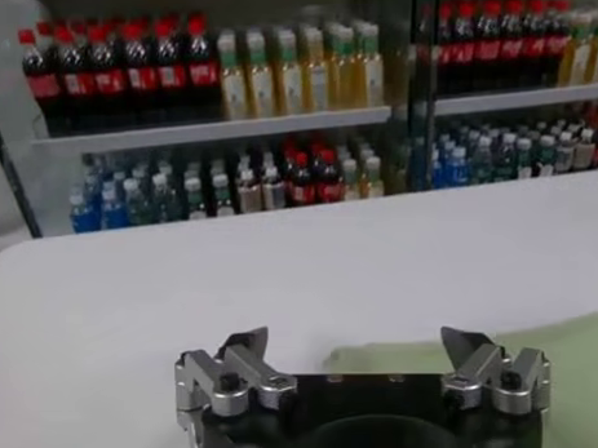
Q1. Which is the more distant of the spot at pixel <96, 402> and the spot at pixel <503, 48>?
Options: the spot at pixel <503, 48> | the spot at pixel <96, 402>
A1. the spot at pixel <503, 48>

Q2. What depth would a depth sensor at the camera report for the spot at pixel <353, 26>?
Options: 805 mm | 1138 mm | 569 mm
A2. 1138 mm

Q3. How far away does the spot at pixel <372, 240> sit from the point where this was shot?
Options: 193 mm | 395 mm
A3. 395 mm

Q4. Tell me if the spot at pixel <323, 327> is farther away than the spot at pixel <10, 50>.
Options: Yes | No
A4. No

Q5. From the camera, how far is the spot at pixel <434, 279>?
Options: 549 mm | 340 mm
A5. 340 mm

